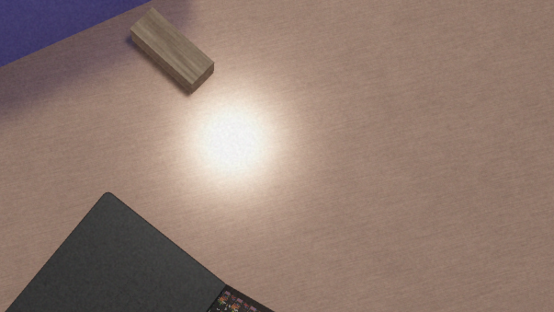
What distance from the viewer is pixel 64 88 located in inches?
41.67

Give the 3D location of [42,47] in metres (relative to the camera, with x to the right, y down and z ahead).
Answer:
(-0.391, -0.181, 1.067)

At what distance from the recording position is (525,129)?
3.718 ft

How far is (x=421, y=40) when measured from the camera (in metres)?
1.15

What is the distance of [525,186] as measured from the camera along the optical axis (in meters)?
1.11

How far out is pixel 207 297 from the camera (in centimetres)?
99.6

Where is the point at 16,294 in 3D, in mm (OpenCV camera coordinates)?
(-394, 211, 975)

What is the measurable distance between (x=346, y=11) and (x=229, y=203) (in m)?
0.40

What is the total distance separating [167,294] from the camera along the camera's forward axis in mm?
990

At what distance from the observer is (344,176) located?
1078 mm

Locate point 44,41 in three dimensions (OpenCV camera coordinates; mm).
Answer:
(-383, -188, 1053)

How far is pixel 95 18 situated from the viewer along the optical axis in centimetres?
107.0

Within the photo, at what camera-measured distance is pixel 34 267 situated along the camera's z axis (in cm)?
98.7
